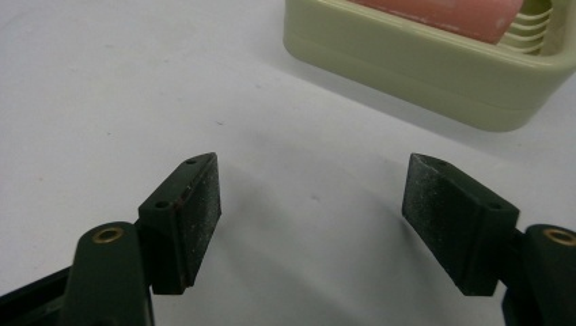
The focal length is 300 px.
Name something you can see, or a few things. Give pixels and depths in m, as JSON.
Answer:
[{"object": "pink block", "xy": [451, 12], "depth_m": 0.110}]

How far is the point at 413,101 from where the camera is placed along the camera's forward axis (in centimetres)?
13.3

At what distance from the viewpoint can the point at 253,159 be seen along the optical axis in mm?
122

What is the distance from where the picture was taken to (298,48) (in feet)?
0.478

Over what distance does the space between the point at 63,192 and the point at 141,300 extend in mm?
97

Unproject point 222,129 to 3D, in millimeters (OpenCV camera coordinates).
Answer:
(-29, -15, 130)

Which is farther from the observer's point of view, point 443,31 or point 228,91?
point 228,91

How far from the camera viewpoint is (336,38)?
130mm

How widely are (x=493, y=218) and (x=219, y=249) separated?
0.269 ft

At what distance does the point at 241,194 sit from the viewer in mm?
115

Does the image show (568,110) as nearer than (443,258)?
No

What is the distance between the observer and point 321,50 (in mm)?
139

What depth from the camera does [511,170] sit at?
0.117 metres

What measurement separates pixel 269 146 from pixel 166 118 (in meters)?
0.050

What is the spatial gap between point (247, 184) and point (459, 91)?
9.3cm

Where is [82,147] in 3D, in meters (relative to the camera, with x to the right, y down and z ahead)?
(-0.089, -0.007, 0.128)

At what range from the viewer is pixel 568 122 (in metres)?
0.127

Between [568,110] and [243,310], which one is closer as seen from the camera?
[243,310]
